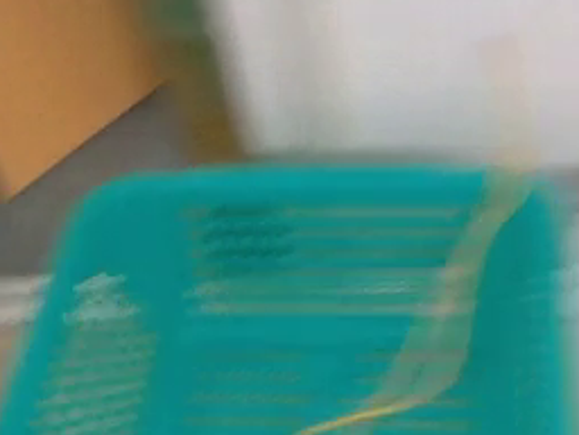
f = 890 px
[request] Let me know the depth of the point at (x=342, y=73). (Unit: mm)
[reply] 545 millimeters
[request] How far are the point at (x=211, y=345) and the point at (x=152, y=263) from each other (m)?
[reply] 0.063 meters
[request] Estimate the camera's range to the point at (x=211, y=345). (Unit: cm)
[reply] 54.2 centimeters
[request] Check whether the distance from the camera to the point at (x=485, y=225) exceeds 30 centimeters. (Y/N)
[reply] Y
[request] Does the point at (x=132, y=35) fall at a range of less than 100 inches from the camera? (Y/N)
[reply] Y
